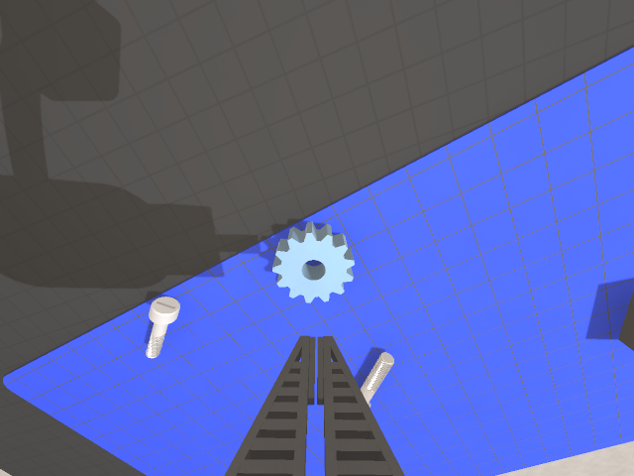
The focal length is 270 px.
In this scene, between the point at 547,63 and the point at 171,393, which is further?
the point at 171,393

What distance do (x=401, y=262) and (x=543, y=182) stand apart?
9.9 cm

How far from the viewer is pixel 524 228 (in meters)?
0.179

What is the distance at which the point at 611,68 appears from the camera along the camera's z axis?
139mm

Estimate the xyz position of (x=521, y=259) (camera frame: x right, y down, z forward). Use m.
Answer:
(0.146, 0.015, 0.189)

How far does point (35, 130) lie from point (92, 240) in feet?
0.233

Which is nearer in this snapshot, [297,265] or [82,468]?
[297,265]

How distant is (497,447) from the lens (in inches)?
11.47

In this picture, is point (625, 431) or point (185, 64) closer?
point (185, 64)

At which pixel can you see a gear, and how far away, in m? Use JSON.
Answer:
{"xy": [313, 275], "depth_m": 0.180}

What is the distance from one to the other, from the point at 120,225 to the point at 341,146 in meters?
0.156

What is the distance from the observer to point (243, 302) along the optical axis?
205mm

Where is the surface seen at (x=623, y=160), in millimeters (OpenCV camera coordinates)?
(185, -47, 160)

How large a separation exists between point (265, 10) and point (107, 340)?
0.865 feet

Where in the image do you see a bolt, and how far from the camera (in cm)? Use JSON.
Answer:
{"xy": [160, 317], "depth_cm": 18.6}

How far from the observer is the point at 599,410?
0.864 feet

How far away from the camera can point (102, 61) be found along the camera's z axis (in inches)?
5.47

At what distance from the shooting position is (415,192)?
16.8 cm

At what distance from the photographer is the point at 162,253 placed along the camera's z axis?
0.188m
